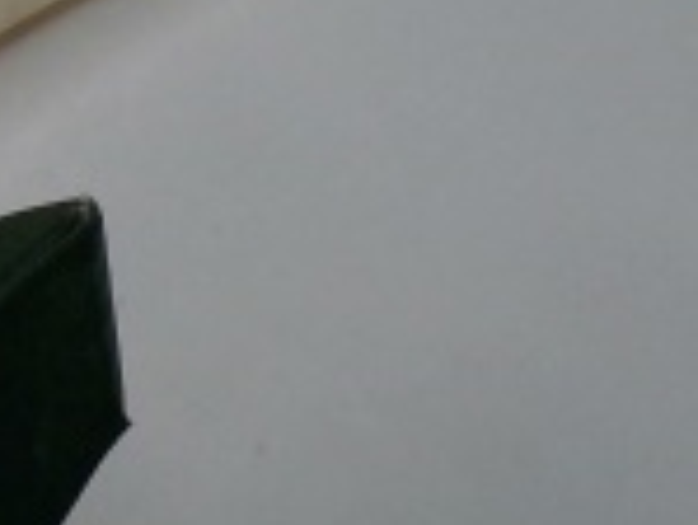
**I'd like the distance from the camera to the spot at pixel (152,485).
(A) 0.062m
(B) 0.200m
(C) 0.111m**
(B) 0.200m

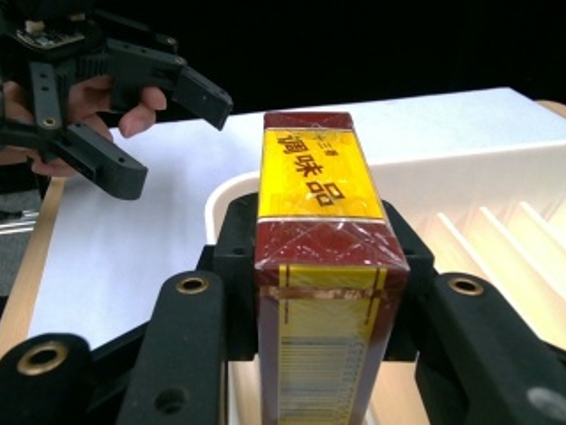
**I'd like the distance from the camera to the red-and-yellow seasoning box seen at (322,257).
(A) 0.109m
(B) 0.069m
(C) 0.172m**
(B) 0.069m

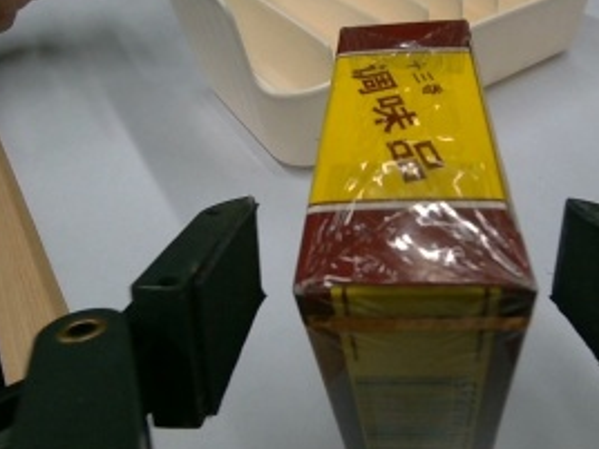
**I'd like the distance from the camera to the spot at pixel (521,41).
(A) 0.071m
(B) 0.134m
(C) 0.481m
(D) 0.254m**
(D) 0.254m

